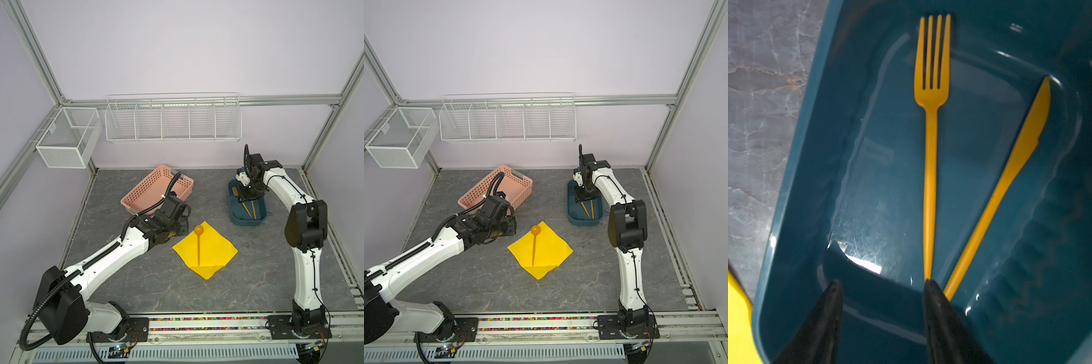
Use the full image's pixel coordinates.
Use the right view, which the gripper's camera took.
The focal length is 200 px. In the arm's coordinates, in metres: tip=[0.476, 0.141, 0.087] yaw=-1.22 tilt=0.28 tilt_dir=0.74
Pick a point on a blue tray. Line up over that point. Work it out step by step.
Blue tray: at (808, 189)
Going straight down, the gripper lands at: (889, 223)
Gap right in the picture ~ -0.043 m
Gap up in the picture ~ 0.038 m
Picture right, in the arm's axes = (cos(yaw), sin(yaw)) = (cos(-1.22), sin(-1.22)) = (0.344, -0.939)
Picture up, in the arm's axes = (-sin(yaw), cos(yaw)) = (0.939, 0.344)
Move = gap right * picture right + gap up * picture up = -0.043 * (0.344, -0.939) + 0.038 * (0.939, 0.344) = (0.021, 0.053) m
Target = tip + move = (0.476, 0.141) + (0.021, 0.053) = (0.497, 0.194) m
Length of the move = sqrt(0.021**2 + 0.053**2) = 0.057 m
Already lined up (within 0.02 m)? 0.057 >= 0.02, so no
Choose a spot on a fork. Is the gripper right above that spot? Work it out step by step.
Fork: at (930, 157)
Going straight down, the gripper lands at: (889, 223)
Gap right in the picture ~ 0.030 m
Gap up in the picture ~ 0.051 m
Picture right, in the arm's axes = (cos(yaw), sin(yaw)) = (cos(-1.22), sin(-1.22)) = (0.344, -0.939)
Picture up, in the arm's axes = (-sin(yaw), cos(yaw)) = (0.939, 0.344)
Move = gap right * picture right + gap up * picture up = 0.030 * (0.344, -0.939) + 0.051 * (0.939, 0.344) = (0.058, -0.011) m
Target = tip + move = (0.476, 0.141) + (0.058, -0.011) = (0.534, 0.130) m
Length of the move = sqrt(0.058**2 + (-0.011)**2) = 0.059 m
Lined up (within 0.02 m)? 0.059 >= 0.02, so no
